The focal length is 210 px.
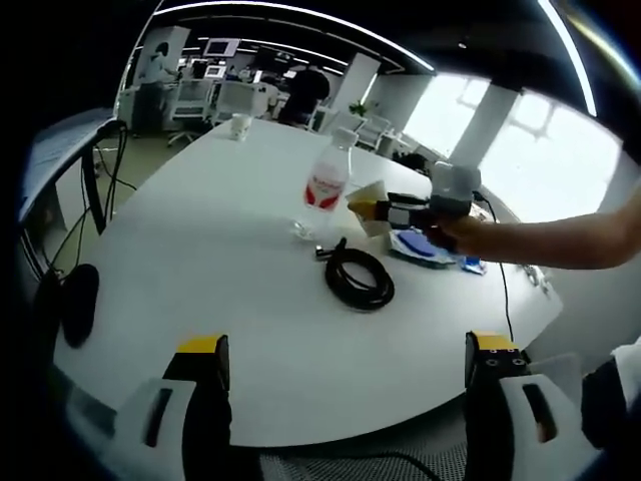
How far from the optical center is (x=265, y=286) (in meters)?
0.24

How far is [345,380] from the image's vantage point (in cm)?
19.1

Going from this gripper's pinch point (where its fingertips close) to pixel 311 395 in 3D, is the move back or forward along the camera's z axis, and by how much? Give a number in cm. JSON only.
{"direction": "forward", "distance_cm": 4.2}

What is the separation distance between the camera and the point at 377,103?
5.16m

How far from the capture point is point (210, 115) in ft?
5.99

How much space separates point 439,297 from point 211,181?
497mm

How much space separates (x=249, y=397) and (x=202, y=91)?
9.506ft

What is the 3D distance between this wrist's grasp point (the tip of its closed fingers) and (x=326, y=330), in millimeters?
117

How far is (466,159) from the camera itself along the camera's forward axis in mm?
2595

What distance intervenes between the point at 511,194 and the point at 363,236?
265.4 centimetres

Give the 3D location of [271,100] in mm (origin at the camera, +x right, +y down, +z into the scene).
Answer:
(-878, -1894, 2170)

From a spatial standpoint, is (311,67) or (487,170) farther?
(487,170)

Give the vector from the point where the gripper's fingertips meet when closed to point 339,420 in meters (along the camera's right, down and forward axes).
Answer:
(0.002, 0.116, 0.029)

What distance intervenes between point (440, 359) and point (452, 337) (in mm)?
60

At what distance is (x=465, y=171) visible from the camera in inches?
9.44

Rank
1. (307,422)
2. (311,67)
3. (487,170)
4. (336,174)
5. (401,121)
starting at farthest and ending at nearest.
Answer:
(401,121) > (487,170) > (311,67) > (336,174) > (307,422)

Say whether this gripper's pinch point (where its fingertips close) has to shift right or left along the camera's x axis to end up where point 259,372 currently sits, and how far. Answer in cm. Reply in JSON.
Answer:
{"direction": "left", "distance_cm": 7.3}

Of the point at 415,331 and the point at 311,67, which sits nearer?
the point at 415,331

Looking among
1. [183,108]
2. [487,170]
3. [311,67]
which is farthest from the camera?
[487,170]

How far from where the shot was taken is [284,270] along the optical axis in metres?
0.27

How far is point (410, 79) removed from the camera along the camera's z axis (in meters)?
3.88

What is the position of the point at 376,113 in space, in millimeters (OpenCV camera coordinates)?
(1042, -3810, 5153)

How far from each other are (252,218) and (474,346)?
33.4cm

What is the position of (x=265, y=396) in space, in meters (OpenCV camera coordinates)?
(-0.067, 0.135, 0.149)

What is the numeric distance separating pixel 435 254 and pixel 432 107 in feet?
14.22

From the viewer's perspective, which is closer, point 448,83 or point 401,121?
point 448,83

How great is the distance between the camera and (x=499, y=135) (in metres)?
2.02
